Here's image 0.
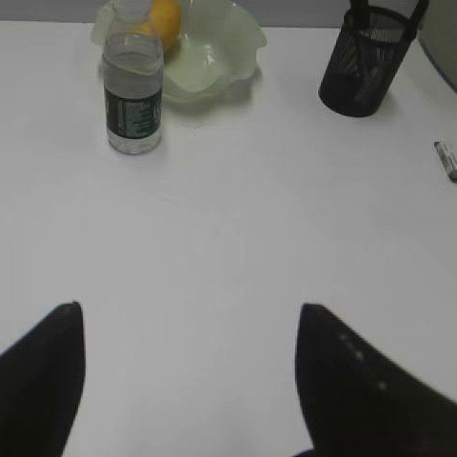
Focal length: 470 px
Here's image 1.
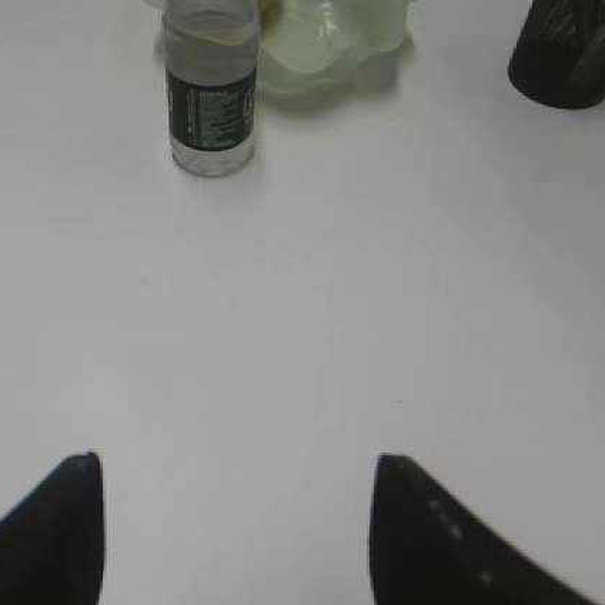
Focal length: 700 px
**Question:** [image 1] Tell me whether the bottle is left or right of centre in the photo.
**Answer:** left

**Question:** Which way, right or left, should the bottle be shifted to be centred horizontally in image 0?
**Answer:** right

